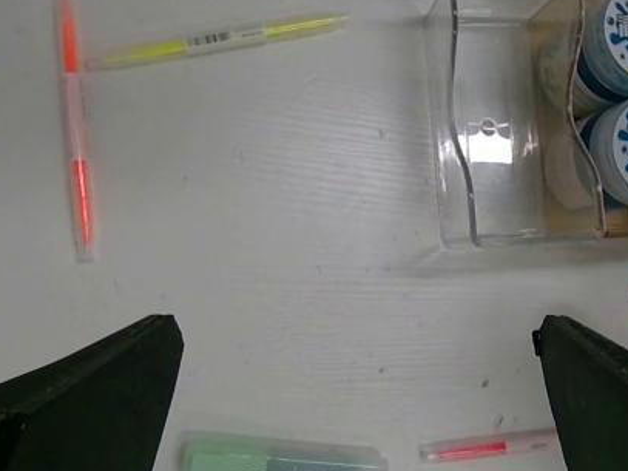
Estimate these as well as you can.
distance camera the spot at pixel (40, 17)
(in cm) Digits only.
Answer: 35.5
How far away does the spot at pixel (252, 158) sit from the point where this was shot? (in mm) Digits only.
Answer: 366
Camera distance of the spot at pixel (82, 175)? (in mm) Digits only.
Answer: 348
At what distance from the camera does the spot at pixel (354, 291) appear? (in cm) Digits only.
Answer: 36.8
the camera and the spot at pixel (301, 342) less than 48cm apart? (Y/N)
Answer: Y
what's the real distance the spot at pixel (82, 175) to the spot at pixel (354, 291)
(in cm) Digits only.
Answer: 16.6
